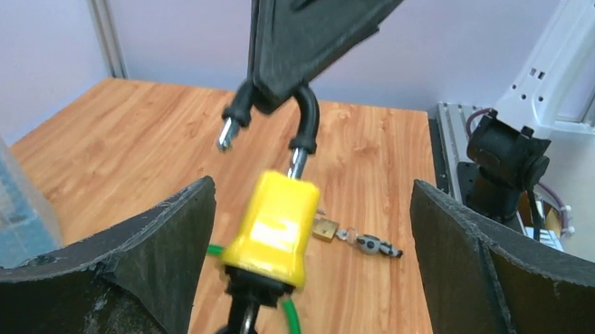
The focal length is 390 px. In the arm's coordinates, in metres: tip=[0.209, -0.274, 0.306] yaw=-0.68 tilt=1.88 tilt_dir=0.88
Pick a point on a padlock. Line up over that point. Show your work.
Padlock: pixel (274, 230)
Going straight down, the gripper lands at: (312, 186)
Gap right in the picture: about -0.012 m
Gap up in the picture: about -0.026 m
Picture right, in the arm's axes = (cos(yaw), sin(yaw)) = (cos(-0.68), sin(-0.68)) = (0.778, -0.629)
Picture up, in the arm's axes = (-sin(yaw), cos(yaw)) = (0.629, 0.778)
Move = gap right * picture right + gap up * picture up = -0.012 * (0.778, -0.629) + (-0.026) * (0.629, 0.778) = (-0.026, -0.013) m
Target = tip + move = (0.209, -0.274) + (-0.026, -0.013) = (0.183, -0.287) m
Length of the move = sqrt((-0.026)^2 + (-0.013)^2) = 0.029 m
Lined up before the move (within 0.02 m)? 0.029 >= 0.02, so no
